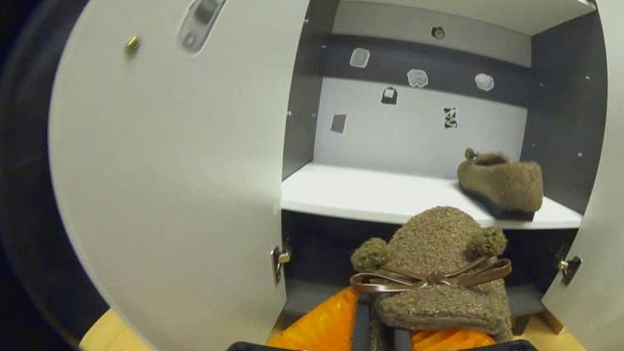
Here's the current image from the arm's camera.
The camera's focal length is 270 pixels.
Which object lies further away from the lens, point (511, 94) or point (576, 122)?
[a] point (511, 94) [b] point (576, 122)
a
Point (299, 89) — depth?
[a] 26.4 inches [b] 9.6 inches [c] 5.8 inches [d] 15.9 inches
d
Judge whether point (456, 318) lies more than 5 inches away from the camera.
[a] Yes [b] No
b
I want to know how far point (343, 2) is from the camera.
[a] 27.0 inches [b] 13.7 inches [c] 19.2 inches
c
